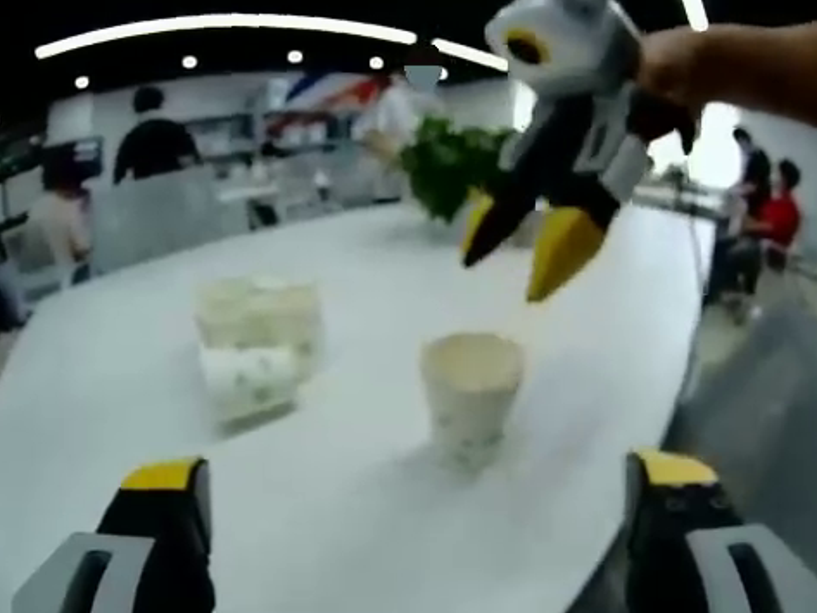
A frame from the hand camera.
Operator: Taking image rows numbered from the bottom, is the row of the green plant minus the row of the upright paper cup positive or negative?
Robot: positive
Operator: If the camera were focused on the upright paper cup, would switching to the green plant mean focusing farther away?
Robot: yes
